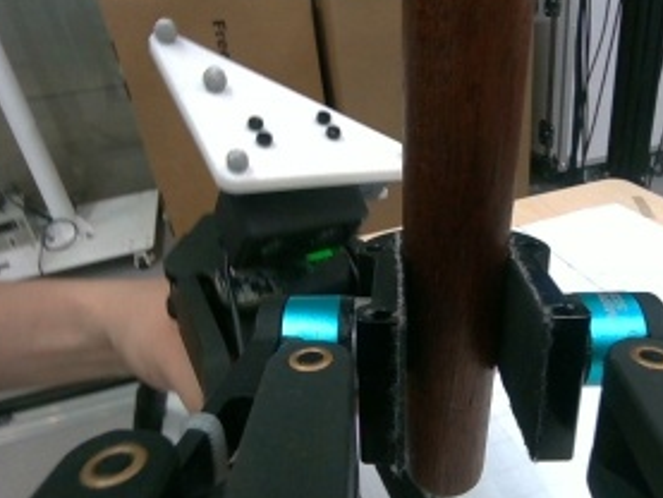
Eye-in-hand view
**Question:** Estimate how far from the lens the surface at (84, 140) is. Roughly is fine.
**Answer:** 272 centimeters

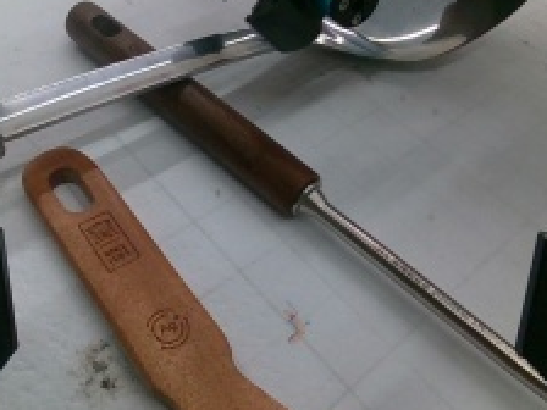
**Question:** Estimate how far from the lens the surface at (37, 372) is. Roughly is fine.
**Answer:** 14 centimeters

